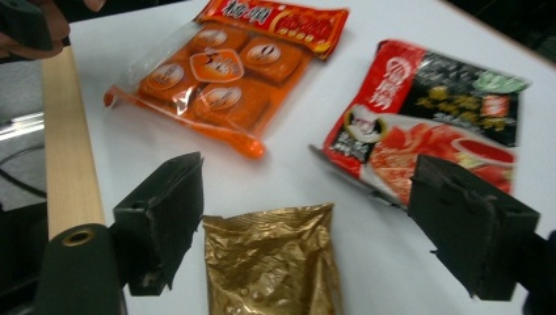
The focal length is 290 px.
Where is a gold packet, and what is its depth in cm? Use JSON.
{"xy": [269, 253], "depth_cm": 18.2}
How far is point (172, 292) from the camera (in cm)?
19.0
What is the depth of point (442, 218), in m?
0.08
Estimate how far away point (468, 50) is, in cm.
35.7
